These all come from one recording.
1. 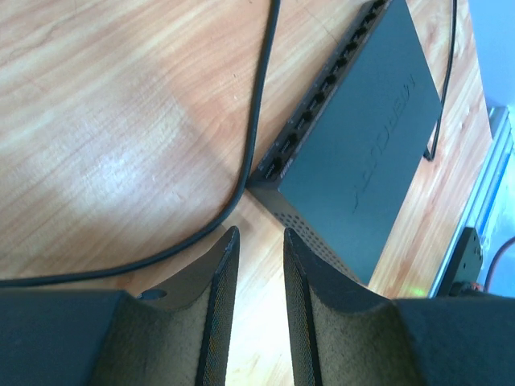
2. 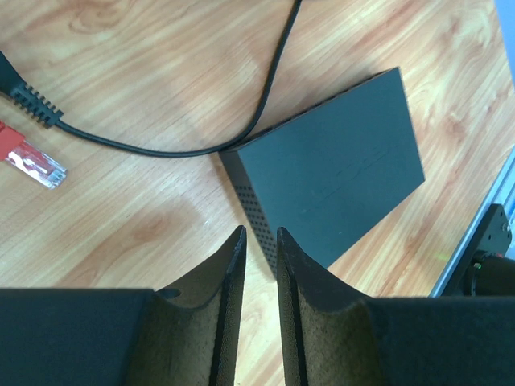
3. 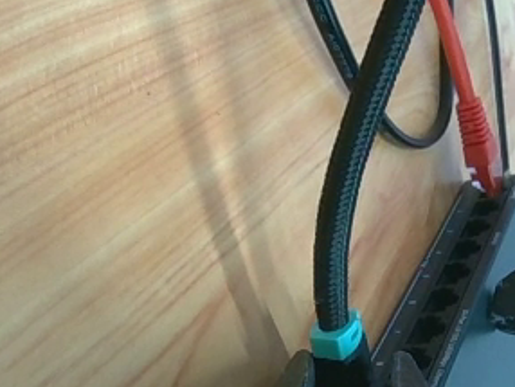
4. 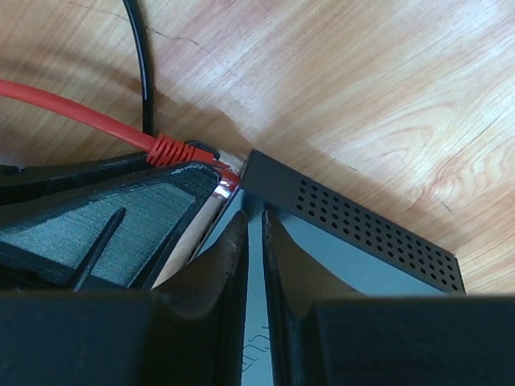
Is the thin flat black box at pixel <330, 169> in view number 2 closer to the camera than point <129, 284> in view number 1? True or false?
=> false
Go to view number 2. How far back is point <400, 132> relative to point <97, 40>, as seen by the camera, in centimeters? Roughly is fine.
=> 9
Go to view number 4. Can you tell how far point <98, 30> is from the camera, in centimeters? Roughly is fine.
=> 14
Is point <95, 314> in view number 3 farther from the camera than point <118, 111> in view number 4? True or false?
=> false
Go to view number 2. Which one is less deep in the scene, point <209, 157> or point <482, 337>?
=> point <482, 337>
